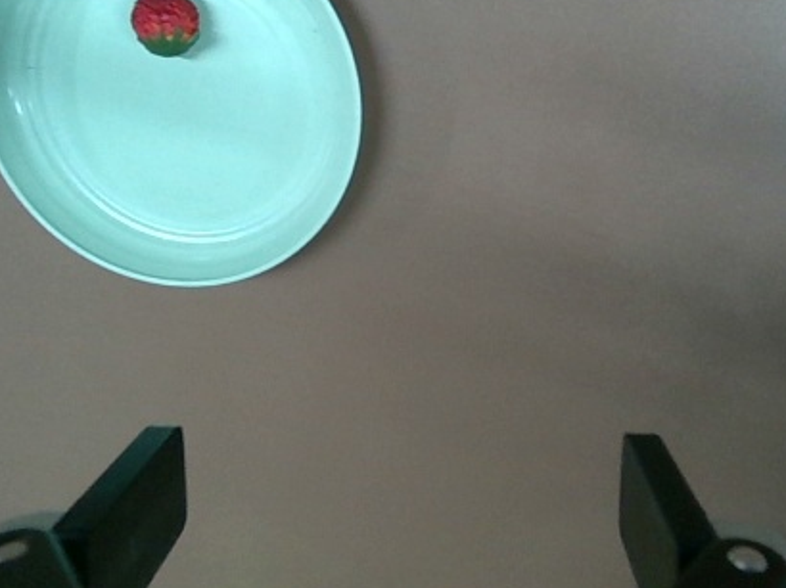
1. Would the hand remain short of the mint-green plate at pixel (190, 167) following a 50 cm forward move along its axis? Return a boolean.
False
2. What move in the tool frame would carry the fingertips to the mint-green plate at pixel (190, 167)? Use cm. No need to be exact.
Left 13 cm, up 6 cm, forward 24 cm
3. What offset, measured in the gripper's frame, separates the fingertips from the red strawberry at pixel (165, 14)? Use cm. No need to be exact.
Left 13 cm, up 13 cm, forward 20 cm
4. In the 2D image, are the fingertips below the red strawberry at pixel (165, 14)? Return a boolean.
True
